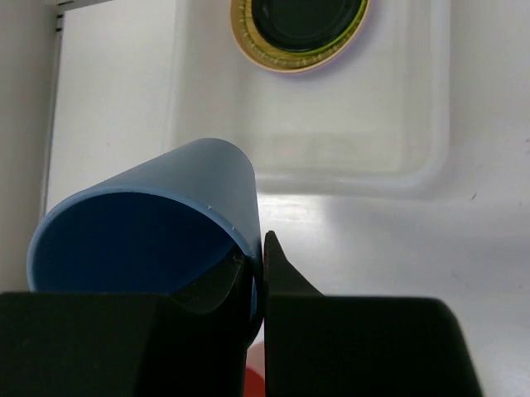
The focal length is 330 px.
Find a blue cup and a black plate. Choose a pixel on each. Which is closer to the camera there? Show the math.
Blue cup: pixel (147, 229), depth ≈ 17.8 cm
Black plate: pixel (293, 25), depth ≈ 44.5 cm
Compare the depths: 17.8 < 44.5
Closer to the camera: blue cup
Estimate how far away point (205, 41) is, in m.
0.445
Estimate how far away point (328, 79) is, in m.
0.454
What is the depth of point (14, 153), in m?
0.649
